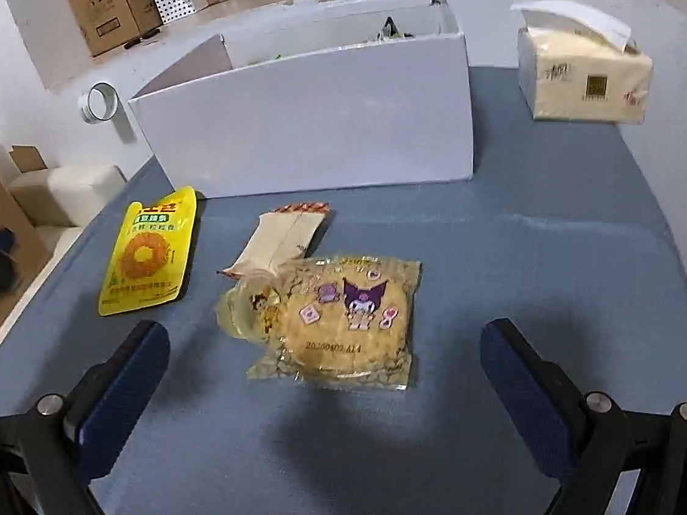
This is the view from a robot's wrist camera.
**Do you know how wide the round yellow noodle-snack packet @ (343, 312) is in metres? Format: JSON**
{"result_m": 0.075}

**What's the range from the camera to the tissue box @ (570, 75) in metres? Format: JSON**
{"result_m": 0.279}

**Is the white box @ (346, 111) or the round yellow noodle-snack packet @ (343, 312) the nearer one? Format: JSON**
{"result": "round yellow noodle-snack packet"}

